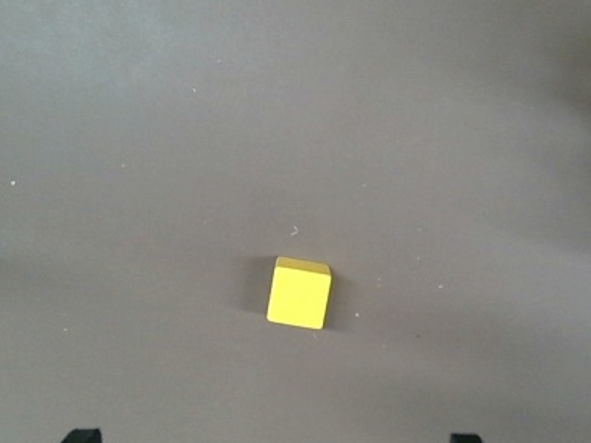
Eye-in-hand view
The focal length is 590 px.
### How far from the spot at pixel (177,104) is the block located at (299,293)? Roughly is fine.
206 millimetres

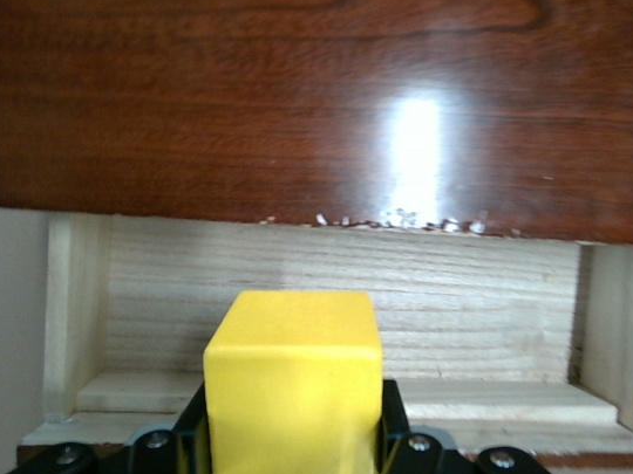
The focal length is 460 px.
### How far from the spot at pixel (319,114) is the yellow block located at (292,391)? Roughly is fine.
112 millimetres

